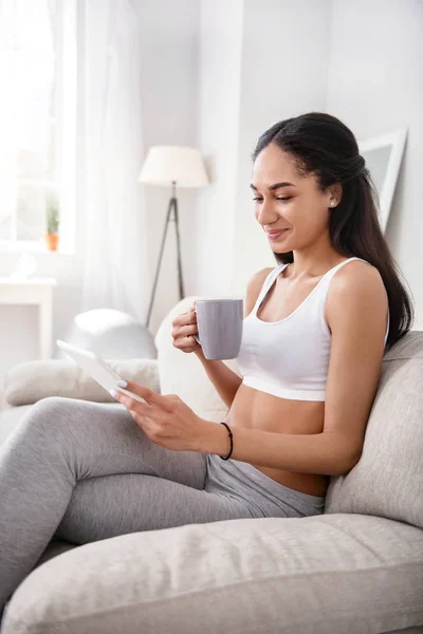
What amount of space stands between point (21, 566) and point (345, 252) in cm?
81

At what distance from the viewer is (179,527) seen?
1.01 meters

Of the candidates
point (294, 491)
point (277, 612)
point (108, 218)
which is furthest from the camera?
point (108, 218)

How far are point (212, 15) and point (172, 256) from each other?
1.52m

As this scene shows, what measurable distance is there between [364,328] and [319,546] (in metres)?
0.38

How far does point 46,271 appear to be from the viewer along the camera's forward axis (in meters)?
4.26

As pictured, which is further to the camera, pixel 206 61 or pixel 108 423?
pixel 206 61

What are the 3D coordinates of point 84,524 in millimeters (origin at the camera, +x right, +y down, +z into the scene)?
(-209, 341, 1102)

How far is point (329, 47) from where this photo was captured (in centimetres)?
358

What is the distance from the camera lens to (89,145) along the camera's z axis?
13.5 feet

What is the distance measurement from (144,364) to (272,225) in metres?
1.13

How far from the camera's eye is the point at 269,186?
133cm

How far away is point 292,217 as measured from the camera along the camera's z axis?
4.31ft

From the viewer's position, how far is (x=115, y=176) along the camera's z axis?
13.6ft

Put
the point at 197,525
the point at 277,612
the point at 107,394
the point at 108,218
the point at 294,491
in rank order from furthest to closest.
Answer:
the point at 108,218 → the point at 107,394 → the point at 294,491 → the point at 197,525 → the point at 277,612

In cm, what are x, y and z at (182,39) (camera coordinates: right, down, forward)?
(-19, -180, 436)

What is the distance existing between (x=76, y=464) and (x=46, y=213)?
3.53m

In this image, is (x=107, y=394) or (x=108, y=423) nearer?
(x=108, y=423)

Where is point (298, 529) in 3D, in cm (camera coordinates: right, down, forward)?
(13, 32, 101)

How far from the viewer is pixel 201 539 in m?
0.96

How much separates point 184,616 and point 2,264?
3617mm

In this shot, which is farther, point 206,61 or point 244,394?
point 206,61

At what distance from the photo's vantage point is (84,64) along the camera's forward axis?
13.6 ft
